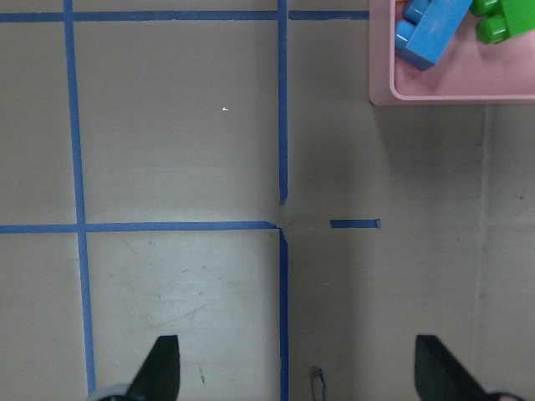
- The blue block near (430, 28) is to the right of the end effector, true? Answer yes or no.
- yes
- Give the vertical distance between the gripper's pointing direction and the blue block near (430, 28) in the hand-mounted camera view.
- 21.0 centimeters up
